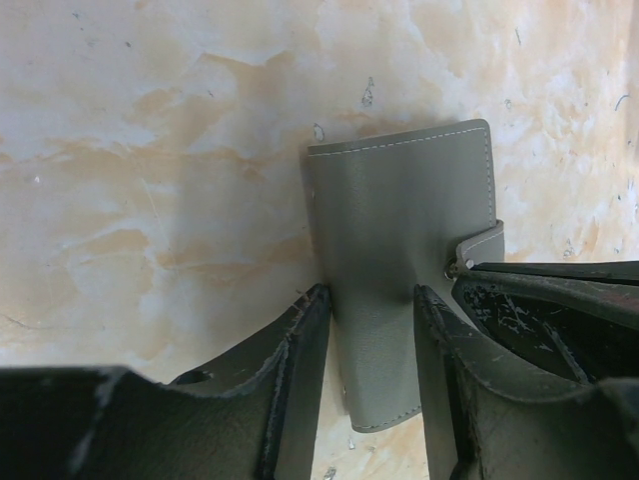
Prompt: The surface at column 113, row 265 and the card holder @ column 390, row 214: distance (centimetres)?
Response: Approx. 8.3 centimetres

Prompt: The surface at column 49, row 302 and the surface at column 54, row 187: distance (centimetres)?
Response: Approx. 2.9 centimetres

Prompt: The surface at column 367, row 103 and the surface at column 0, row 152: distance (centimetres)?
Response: Approx. 10.6 centimetres

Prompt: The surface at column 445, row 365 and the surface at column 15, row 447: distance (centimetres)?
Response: Approx. 6.8 centimetres

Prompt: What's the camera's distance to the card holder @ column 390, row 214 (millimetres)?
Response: Approx. 143 millimetres

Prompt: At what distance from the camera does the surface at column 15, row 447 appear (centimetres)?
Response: Approx. 3.3 centimetres

